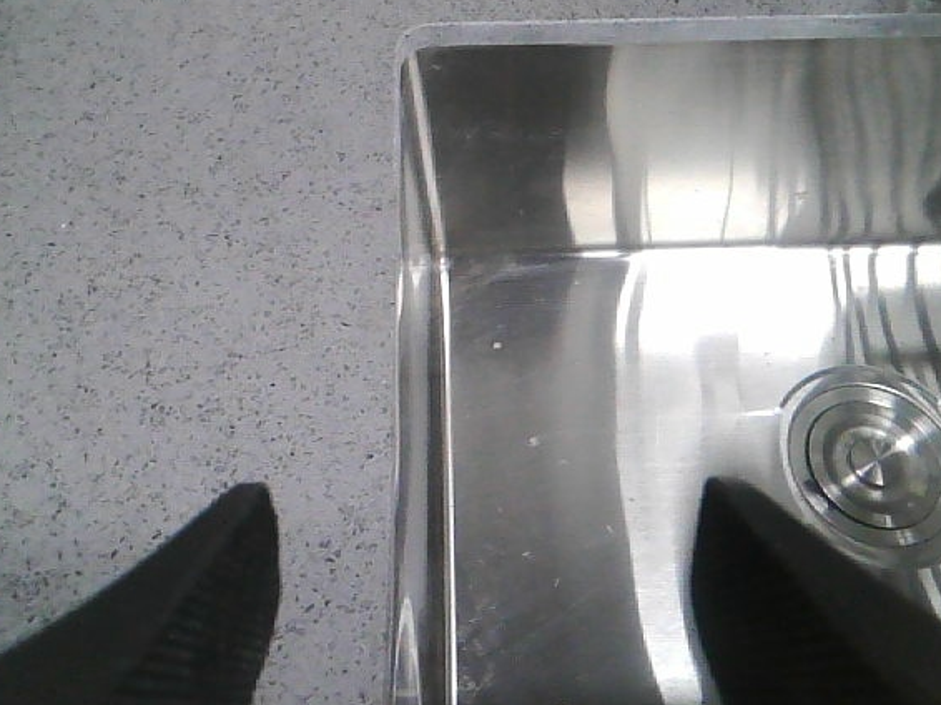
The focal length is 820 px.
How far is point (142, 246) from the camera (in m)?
0.355
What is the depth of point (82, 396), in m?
0.321
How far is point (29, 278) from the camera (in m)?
0.347
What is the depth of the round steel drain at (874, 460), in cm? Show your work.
Physical span ≈ 12.0 cm
Endpoints: (874, 371), (874, 547)
Apparent span = 547 − 371 = 176 px
Distance from the camera = focal length × physical span ÷ apparent span = 820 × 12.0 ÷ 176 = 55.9 cm
